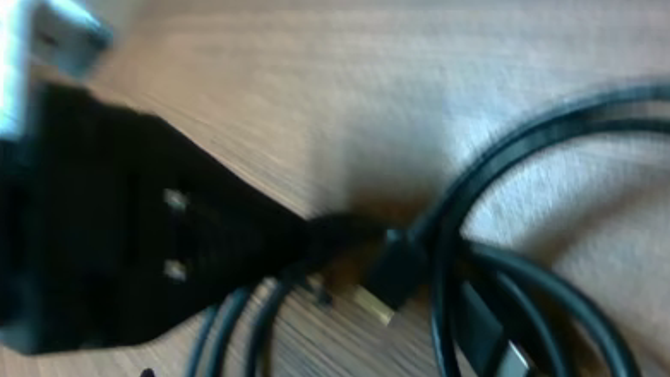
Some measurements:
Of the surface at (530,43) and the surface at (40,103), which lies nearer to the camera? In this photo, of the surface at (530,43) and the surface at (40,103), the one closer to the camera is the surface at (40,103).
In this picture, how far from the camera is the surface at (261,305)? The distance between the camera and the surface at (261,305) comes out to 22.6 centimetres.
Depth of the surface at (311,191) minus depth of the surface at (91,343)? Along the optical axis, the surface at (311,191) is offset behind the surface at (91,343) by 9.8 centimetres.
